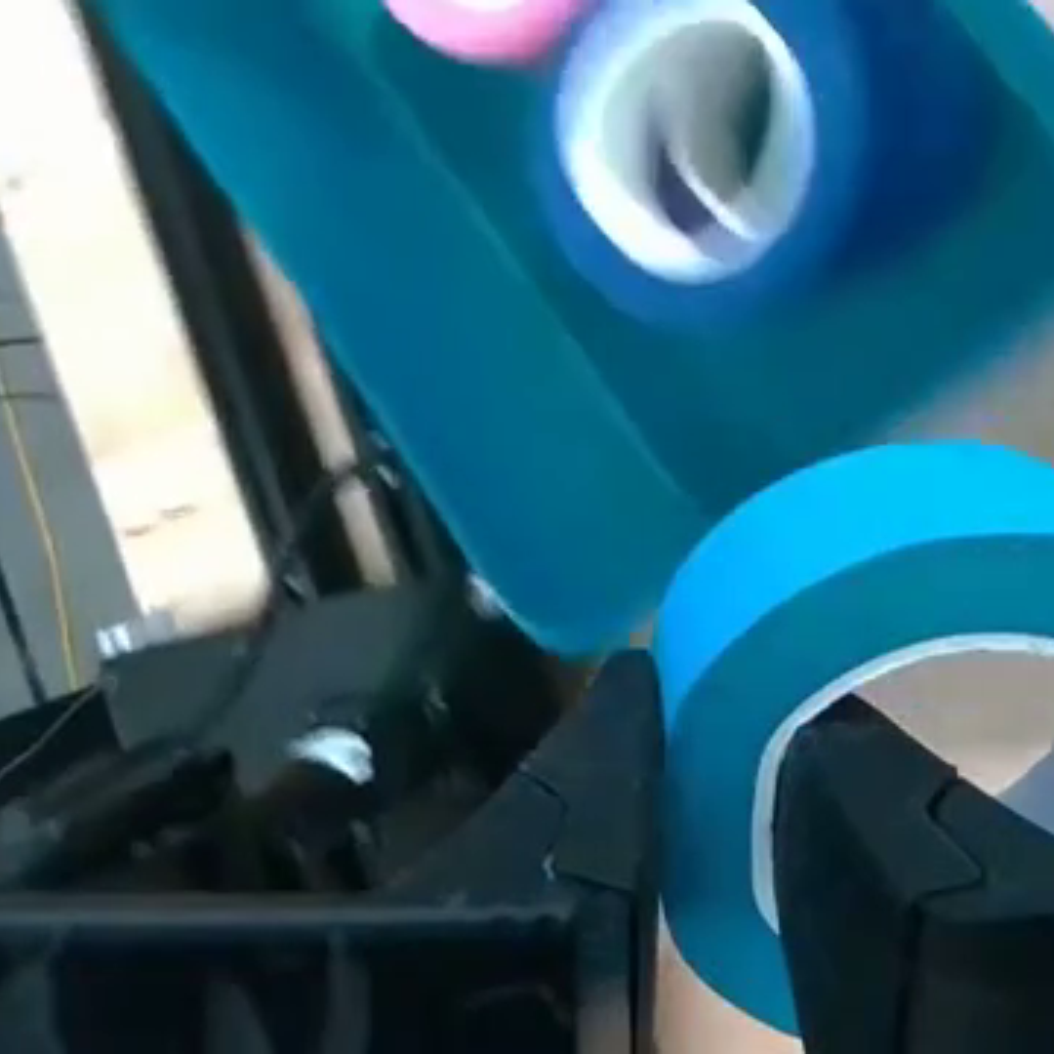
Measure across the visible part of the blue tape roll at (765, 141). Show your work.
True span ≈ 8.2 cm
Edge pixels: (540, 163), (982, 163)
Apparent span = 982 - 540 = 442 px
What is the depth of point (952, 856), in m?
0.061
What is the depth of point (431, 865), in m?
0.063
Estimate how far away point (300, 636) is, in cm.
28.1
